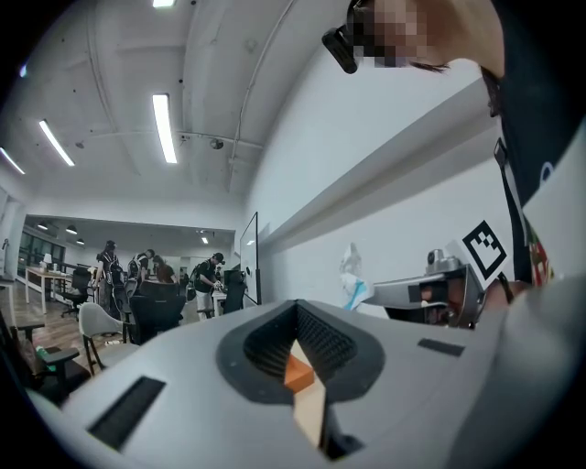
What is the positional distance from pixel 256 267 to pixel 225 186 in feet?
9.210

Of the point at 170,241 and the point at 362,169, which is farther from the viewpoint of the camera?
the point at 170,241

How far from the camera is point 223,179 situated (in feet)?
9.460

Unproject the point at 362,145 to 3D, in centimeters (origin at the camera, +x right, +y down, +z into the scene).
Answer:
(27.0, -35.4, 46.2)

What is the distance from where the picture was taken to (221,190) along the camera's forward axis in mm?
3152

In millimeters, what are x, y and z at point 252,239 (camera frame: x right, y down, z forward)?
(-453, 61, 1451)

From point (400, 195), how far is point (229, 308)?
6.448ft

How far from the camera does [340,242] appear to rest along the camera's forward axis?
777 mm

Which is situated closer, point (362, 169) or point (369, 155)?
point (369, 155)

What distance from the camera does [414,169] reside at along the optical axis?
42.3cm

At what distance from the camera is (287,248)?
1.355 m

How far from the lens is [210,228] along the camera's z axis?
2865mm

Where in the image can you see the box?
(298, 370)

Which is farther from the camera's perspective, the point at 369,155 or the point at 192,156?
the point at 192,156

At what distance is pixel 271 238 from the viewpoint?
4.980ft

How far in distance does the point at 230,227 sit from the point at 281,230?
231.6 cm

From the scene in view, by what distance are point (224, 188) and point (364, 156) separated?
3.519 meters

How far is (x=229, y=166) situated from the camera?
2528 millimetres
